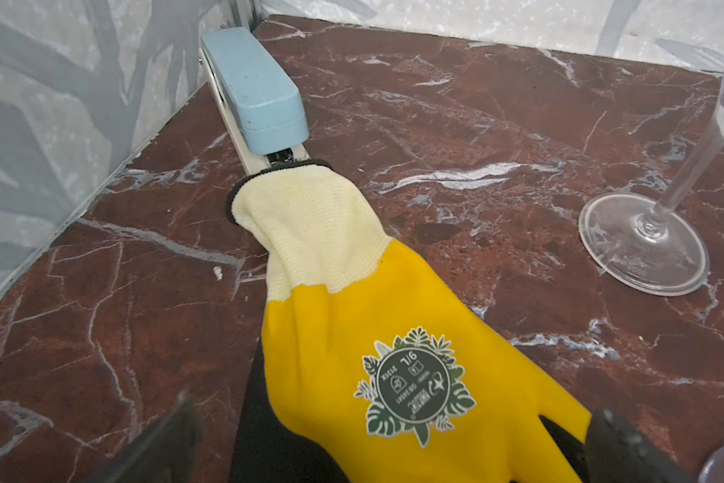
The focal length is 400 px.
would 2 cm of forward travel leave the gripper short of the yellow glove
Yes.

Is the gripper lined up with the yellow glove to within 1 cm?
No.

